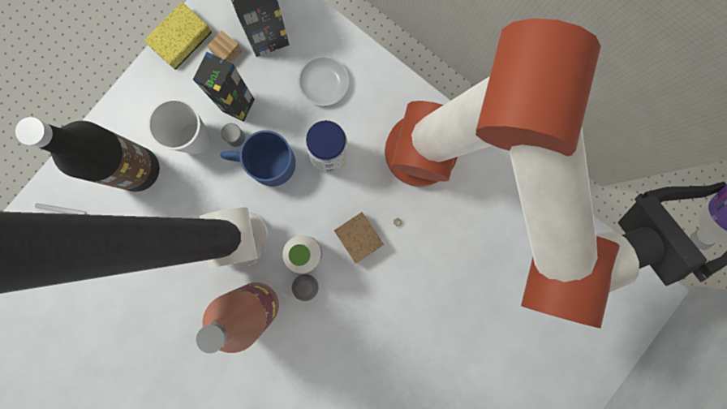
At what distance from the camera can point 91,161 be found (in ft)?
2.212

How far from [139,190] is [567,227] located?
65.6cm

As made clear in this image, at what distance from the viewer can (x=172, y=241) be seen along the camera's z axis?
54.8 centimetres

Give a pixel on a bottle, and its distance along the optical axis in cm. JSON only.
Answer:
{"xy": [302, 254], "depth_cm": 73.9}

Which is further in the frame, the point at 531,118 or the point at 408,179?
the point at 408,179

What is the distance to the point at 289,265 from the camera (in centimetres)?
77.3

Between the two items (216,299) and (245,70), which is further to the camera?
(245,70)

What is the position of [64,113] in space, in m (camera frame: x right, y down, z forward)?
(-0.910, -0.278, 1.633)

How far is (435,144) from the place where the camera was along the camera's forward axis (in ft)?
2.263

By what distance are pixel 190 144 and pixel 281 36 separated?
23.1 cm

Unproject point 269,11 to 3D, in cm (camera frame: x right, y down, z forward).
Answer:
(-13.3, -27.3, 76.0)

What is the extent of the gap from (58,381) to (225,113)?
1.655ft

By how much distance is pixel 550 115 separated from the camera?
44.6cm

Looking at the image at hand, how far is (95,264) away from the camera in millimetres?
422

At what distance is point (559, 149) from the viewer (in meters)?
0.480

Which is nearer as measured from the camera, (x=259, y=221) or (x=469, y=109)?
(x=469, y=109)

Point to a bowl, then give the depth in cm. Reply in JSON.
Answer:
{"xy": [323, 80], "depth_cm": 89.8}

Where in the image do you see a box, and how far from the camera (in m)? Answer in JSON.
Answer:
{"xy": [359, 237], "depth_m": 0.851}

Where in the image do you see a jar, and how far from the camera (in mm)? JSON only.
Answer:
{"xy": [326, 146], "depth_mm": 761}

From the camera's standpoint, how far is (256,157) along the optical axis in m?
0.885

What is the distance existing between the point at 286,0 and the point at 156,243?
1.820 feet
